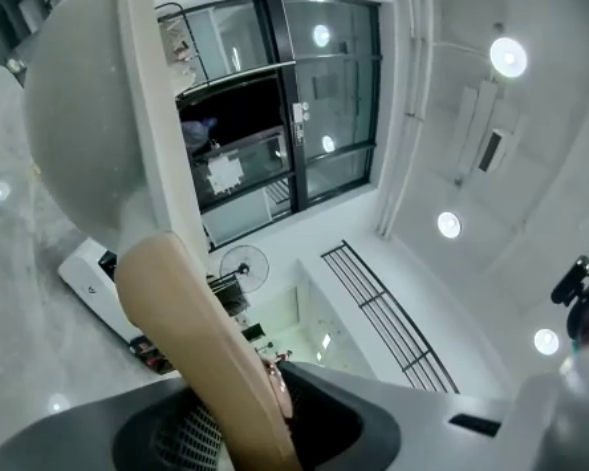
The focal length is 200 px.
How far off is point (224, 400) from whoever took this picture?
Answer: That's 0.2 ft.
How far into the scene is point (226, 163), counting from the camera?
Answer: Roughly 9.3 ft.
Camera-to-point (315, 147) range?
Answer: Depth: 12.0 ft.
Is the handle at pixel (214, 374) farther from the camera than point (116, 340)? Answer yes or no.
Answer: No
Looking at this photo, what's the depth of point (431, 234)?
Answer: It's about 13.7 ft away.
